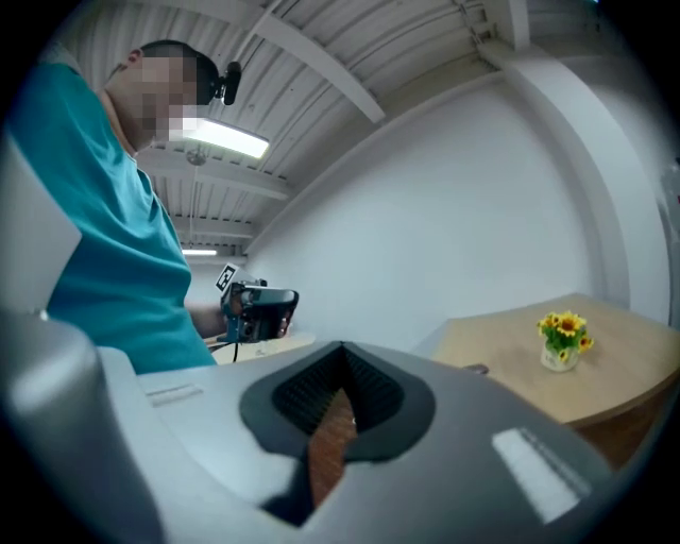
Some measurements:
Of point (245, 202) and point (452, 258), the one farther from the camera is point (245, 202).
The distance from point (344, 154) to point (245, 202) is two hundred seventeen centimetres.
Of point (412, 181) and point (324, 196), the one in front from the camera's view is point (412, 181).
